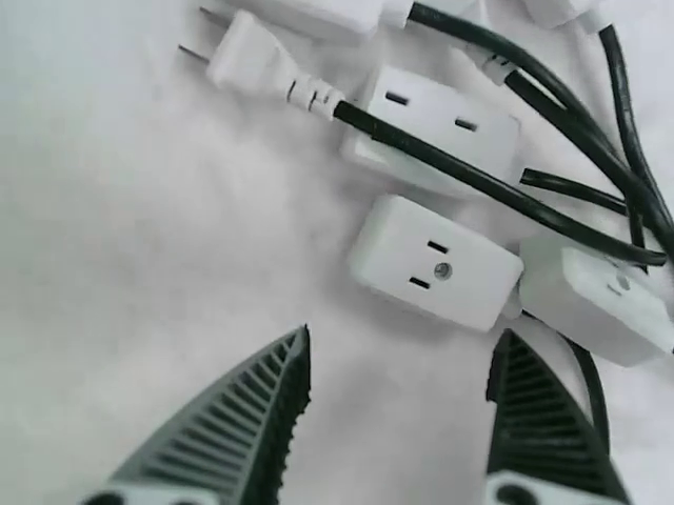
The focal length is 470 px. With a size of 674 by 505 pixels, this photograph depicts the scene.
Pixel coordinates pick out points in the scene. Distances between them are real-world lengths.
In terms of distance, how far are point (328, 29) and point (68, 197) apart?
98mm

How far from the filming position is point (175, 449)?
8.5 centimetres

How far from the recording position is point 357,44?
0.156 m

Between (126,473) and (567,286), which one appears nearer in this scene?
(126,473)

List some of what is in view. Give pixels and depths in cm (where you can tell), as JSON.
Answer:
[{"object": "black cord", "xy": [495, 189]}, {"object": "bench", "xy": [127, 264], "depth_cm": 15.7}, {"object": "white socket", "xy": [432, 264], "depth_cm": 15.0}, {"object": "loose plug", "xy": [248, 58], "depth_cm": 14.5}]

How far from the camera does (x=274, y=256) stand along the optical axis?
6.40 inches

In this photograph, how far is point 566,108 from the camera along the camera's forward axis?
15.7 cm

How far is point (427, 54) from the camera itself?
0.163 meters

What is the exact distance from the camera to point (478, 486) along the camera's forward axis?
7.12 inches

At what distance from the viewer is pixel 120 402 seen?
0.160 meters

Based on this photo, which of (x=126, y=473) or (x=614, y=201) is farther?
(x=614, y=201)

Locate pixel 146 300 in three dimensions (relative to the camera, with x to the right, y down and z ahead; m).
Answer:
(-0.064, 0.016, 0.159)

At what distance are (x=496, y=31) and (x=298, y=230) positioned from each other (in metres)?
0.096

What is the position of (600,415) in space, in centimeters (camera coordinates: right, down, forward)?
(9.8, 6.1, 17.9)

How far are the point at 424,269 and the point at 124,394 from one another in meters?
0.108

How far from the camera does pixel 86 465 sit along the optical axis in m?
0.161

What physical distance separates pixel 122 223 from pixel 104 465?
83 mm

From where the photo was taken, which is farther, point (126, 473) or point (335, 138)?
point (335, 138)
